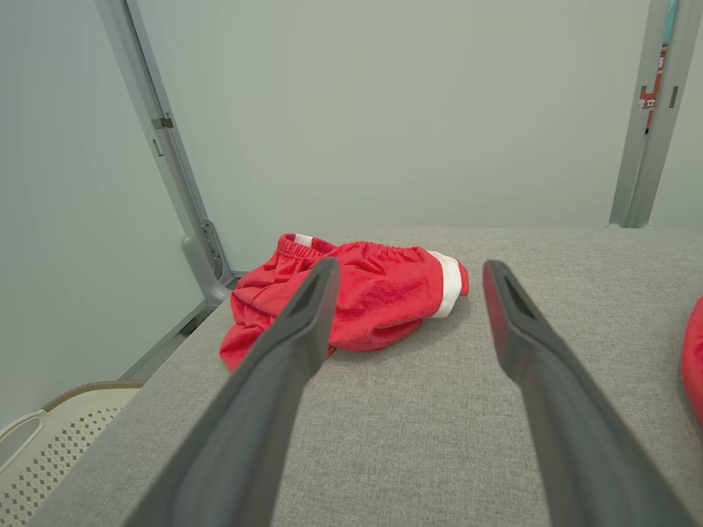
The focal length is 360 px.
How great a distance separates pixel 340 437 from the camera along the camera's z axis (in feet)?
0.75

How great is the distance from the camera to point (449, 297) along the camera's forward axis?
26.9cm

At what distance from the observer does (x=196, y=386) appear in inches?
11.79

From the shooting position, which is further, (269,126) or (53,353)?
(269,126)

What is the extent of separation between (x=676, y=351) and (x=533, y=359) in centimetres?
24.5

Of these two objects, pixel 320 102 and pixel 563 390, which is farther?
pixel 320 102

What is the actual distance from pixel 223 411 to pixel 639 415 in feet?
0.80

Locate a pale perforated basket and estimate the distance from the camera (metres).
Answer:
(22, 454), 0.540 metres

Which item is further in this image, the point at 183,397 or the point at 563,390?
the point at 183,397

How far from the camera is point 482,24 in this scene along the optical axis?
561 mm

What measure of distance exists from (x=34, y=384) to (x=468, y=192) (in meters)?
0.80

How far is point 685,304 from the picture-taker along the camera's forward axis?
25.6 cm

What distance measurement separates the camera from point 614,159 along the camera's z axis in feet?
1.95

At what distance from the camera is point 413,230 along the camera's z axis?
0.47 metres

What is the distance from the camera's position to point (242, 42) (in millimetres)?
702

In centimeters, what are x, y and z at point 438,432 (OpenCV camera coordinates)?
(5.4, 10.5, 21.6)

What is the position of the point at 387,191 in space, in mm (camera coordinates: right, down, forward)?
(80, -157, 766)

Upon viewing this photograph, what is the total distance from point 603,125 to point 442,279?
54.8cm
